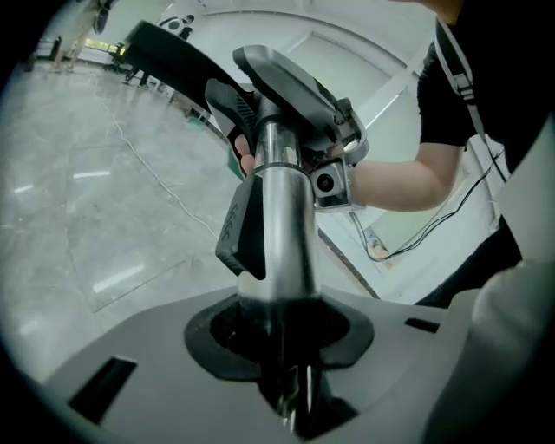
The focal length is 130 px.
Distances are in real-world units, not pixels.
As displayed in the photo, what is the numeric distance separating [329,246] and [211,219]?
1571 mm

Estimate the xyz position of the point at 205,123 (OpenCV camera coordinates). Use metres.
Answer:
(-1.276, -1.733, 1.878)

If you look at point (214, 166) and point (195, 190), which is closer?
point (195, 190)

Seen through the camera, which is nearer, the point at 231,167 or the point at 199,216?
the point at 199,216

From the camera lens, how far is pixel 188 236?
0.493 m

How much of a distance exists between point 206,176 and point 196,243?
0.600m

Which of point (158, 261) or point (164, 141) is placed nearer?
point (158, 261)

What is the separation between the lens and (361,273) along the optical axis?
167.1 centimetres

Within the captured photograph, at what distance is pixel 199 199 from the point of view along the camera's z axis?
2.243 ft

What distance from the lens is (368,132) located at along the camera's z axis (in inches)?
54.46

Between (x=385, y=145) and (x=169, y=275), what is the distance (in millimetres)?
2432

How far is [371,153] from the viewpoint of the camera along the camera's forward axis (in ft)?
4.794

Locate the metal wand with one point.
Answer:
(282,218)

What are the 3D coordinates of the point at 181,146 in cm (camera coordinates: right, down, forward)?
(-82.9, -64.3, 90.6)

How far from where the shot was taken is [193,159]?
903 millimetres

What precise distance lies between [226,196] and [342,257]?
1654mm

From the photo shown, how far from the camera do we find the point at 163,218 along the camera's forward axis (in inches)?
17.77

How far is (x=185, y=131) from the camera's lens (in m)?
1.140
